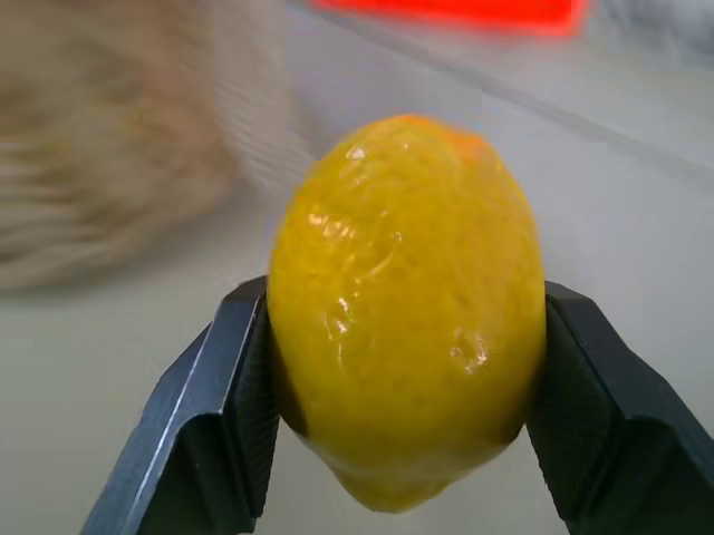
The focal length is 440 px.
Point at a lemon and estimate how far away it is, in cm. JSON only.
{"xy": [407, 289], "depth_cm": 6.1}
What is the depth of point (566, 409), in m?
0.067
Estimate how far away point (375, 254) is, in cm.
6.2
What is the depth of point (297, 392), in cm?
6.7
